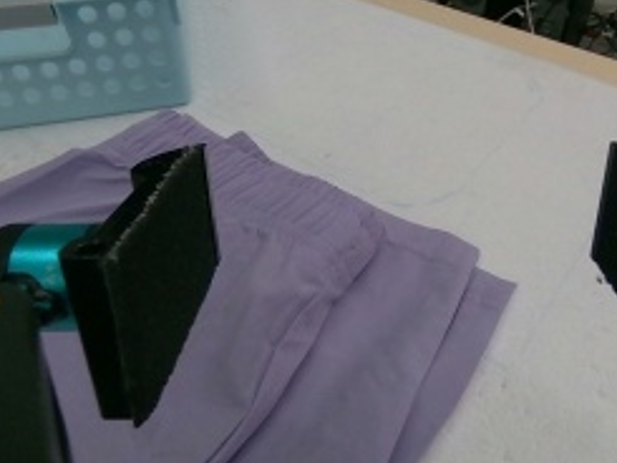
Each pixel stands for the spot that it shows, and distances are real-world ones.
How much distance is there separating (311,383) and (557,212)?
160 millimetres

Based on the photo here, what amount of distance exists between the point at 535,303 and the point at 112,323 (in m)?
0.209

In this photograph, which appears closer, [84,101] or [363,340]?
[363,340]

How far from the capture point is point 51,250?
3.32 inches

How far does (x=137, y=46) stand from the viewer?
32.2 cm

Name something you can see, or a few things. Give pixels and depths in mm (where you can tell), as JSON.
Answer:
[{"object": "garment", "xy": [333, 310], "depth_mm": 238}, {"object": "basket", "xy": [18, 31]}]

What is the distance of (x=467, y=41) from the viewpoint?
0.416 m

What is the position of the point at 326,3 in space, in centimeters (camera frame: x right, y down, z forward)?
(1.6, -19.8, 46.8)

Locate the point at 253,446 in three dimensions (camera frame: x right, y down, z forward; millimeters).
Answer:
(-19, 75, 198)

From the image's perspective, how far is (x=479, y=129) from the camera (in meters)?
0.331

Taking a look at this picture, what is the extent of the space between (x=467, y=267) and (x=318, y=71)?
0.202 metres

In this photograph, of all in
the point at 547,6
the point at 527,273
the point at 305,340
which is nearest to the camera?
the point at 305,340

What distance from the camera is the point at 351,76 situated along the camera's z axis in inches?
14.98

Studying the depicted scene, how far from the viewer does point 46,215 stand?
27.0 cm

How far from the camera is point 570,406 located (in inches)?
8.06

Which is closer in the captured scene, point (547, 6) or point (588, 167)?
point (588, 167)

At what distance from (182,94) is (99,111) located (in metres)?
0.051

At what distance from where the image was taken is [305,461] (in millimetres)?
195
